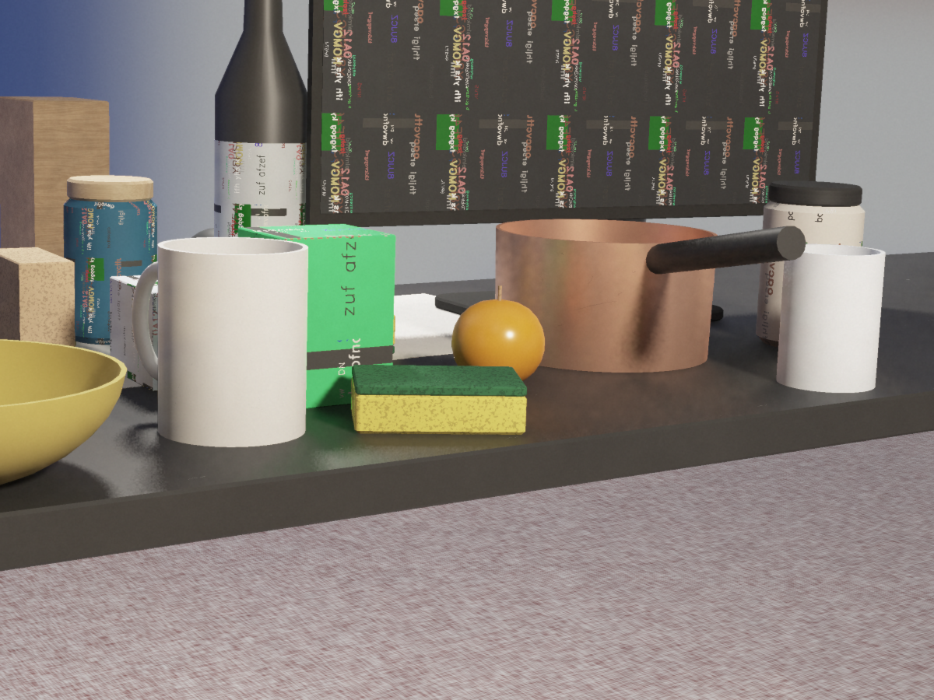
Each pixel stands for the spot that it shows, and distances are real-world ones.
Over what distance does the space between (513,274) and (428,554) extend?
270.4 centimetres

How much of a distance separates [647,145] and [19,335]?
65.8cm

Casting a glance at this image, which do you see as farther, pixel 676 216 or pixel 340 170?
pixel 676 216

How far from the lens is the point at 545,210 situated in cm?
145.7

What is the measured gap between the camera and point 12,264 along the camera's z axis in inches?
41.39

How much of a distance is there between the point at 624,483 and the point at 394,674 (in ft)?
5.20

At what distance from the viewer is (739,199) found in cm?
156.6

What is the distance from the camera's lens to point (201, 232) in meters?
1.47

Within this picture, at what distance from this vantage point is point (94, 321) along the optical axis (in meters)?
1.26

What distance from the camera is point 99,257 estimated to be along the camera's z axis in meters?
1.25

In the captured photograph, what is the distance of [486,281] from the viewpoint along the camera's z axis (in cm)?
168.2

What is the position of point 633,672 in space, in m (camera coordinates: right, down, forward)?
(0.316, 0.614, 3.193)

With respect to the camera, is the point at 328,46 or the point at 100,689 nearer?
the point at 328,46

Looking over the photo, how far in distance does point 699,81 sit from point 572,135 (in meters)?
0.14

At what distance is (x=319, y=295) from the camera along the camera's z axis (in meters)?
1.06

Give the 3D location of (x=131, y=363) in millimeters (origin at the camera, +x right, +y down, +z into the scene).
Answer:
(-227, 9, 1134)

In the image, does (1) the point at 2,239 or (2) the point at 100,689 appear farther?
(1) the point at 2,239

